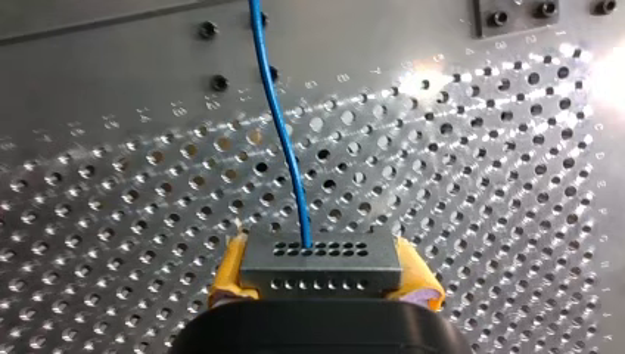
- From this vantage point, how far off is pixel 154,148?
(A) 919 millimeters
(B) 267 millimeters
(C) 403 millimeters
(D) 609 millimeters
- B
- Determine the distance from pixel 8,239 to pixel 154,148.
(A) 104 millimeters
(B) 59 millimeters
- A
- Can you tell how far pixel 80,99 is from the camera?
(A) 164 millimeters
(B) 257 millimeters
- B
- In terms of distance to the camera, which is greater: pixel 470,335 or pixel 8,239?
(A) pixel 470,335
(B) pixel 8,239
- A
